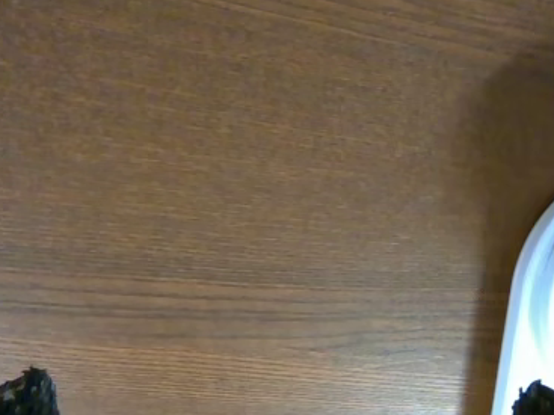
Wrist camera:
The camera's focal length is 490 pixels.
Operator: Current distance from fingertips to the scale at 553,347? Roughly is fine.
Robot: Something like 21 cm.
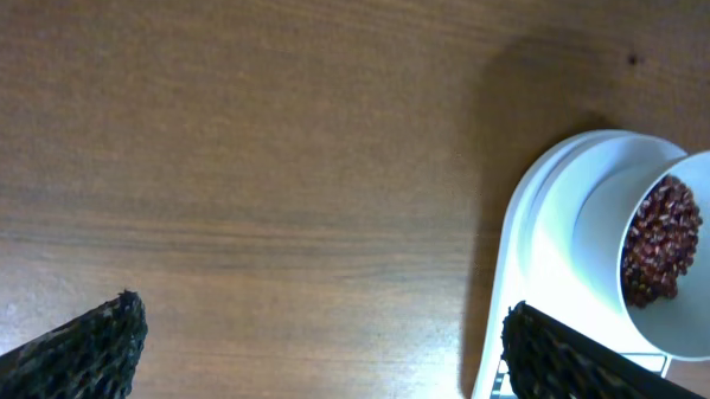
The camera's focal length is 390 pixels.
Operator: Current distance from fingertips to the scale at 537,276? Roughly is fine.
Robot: Something like 21 cm.
